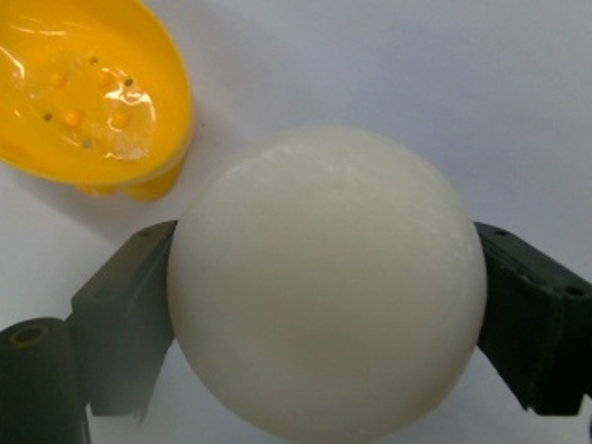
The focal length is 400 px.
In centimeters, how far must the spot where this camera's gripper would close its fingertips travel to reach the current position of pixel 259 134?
9.1

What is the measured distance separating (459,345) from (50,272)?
18.1 cm

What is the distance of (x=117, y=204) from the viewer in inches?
7.36

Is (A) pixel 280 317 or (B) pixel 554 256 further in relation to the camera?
(B) pixel 554 256

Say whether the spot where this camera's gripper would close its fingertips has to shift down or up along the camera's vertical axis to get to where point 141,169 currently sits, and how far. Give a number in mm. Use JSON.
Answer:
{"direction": "up", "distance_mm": 27}

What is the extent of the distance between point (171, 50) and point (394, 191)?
0.118 m

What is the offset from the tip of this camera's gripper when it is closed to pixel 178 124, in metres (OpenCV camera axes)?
(-0.050, -0.044, 0.041)

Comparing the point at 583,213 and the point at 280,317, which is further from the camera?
the point at 583,213

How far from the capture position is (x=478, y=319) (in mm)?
79

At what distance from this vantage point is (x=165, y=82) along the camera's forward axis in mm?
158

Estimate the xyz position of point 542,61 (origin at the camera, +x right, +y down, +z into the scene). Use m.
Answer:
(0.110, -0.071, 0.181)

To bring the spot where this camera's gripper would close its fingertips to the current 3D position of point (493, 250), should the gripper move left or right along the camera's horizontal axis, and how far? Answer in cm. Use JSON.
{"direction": "right", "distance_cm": 3.5}

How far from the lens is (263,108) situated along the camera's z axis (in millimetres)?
189

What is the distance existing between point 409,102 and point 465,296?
5.07 inches

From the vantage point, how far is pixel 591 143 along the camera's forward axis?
17.4cm

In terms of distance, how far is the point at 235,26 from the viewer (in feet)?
0.646

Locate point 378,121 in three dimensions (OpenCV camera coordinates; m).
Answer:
(0.037, -0.046, 0.183)

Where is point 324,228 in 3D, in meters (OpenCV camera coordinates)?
(0.005, 0.001, 0.075)

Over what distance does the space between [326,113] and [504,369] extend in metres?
0.134

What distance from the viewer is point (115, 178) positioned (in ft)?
0.479

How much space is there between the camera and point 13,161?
13.9 cm

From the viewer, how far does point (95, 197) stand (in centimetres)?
18.8

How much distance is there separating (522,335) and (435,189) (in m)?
0.031

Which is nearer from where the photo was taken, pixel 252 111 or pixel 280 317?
pixel 280 317

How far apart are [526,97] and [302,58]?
10.2 centimetres
